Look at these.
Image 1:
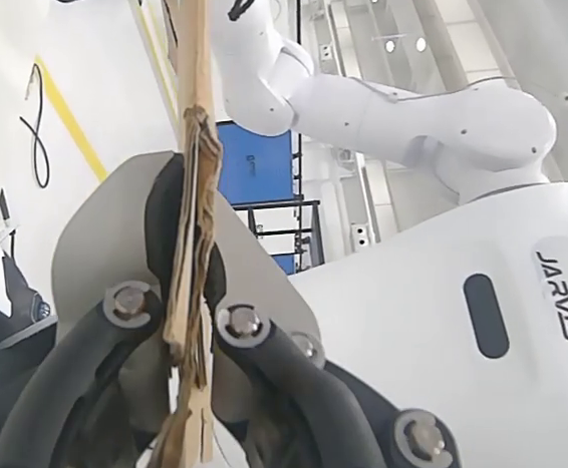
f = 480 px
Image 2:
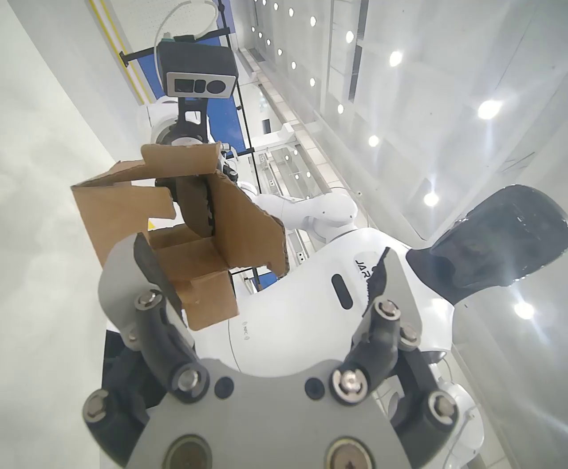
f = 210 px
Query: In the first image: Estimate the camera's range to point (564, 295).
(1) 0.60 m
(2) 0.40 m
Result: 2
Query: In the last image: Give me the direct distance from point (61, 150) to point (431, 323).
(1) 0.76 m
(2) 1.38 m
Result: 1
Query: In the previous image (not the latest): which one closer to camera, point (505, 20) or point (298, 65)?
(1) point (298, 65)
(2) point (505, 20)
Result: 1
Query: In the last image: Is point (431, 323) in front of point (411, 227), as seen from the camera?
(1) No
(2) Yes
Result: 2
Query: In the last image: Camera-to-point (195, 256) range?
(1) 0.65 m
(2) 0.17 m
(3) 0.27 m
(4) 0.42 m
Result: 2
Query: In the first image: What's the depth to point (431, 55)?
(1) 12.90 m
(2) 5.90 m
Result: 2
